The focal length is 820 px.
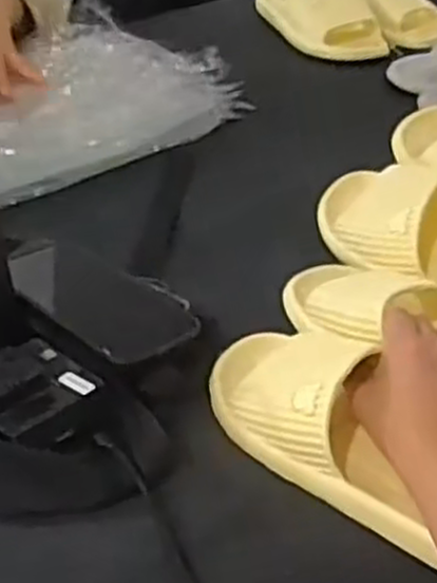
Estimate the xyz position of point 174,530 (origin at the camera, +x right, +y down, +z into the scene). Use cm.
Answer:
(-2.6, 14.3, 48.3)

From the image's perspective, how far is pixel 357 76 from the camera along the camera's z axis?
3.455ft

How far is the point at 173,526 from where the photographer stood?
485mm

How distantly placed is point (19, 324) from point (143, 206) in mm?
228

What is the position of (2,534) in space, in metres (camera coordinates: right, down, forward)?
(-0.125, 0.142, 0.482)

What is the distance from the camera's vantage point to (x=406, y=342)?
1.677 feet

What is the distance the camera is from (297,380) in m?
0.526

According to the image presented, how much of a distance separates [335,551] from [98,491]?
0.149 m

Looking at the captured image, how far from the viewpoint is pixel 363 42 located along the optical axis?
1139mm

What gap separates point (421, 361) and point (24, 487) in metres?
0.254

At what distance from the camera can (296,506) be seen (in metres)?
0.483

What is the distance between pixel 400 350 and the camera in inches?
20.13

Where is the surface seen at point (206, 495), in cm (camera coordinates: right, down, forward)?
(-0.8, 12.6, 50.1)

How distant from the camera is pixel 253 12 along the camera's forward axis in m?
1.261

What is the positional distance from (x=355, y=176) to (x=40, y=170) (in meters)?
0.295

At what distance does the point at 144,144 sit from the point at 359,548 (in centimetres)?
53.2

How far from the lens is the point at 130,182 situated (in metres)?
0.831
